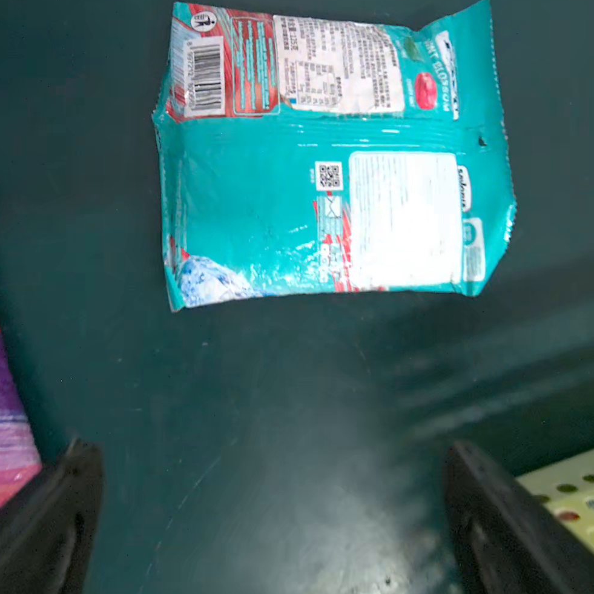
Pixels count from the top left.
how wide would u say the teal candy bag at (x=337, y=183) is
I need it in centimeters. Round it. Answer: 17 cm
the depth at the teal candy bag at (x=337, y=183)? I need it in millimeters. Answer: The depth is 183 mm.
